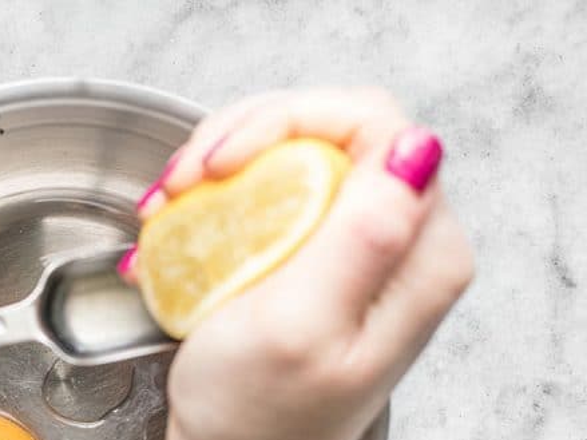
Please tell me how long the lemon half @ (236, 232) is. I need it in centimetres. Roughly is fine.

6

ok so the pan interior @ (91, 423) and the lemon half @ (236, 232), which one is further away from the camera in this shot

pan interior

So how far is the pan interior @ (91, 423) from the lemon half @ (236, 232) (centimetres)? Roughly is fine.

16

